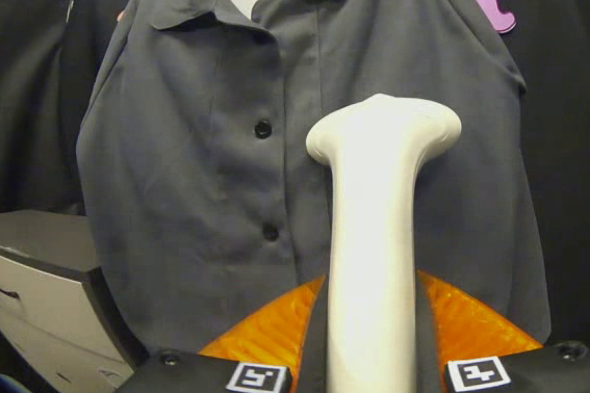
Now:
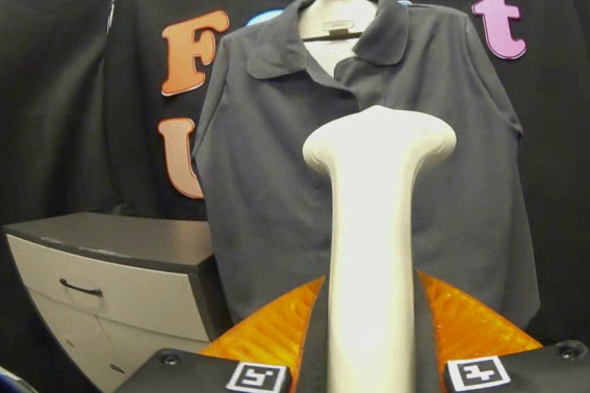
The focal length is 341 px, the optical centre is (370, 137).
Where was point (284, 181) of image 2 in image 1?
[179, 164]
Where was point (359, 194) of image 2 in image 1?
moved
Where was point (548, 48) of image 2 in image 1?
[541, 24]
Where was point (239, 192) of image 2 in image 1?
[128, 180]
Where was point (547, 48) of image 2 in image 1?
[540, 24]
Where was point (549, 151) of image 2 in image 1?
[546, 136]
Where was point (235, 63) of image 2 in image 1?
[140, 17]
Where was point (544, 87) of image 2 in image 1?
[539, 65]
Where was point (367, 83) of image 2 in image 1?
[296, 23]
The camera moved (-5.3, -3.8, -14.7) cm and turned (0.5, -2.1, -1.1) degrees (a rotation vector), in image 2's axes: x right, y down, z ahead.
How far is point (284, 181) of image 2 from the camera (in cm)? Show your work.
In image 1: (179, 164)
Lens distortion: too large to triangulate
Depth by eye ≈ 42.5 cm
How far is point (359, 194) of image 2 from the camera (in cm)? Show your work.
In image 1: it moved, so can't triangulate
Depth by eye ≈ 14.4 cm
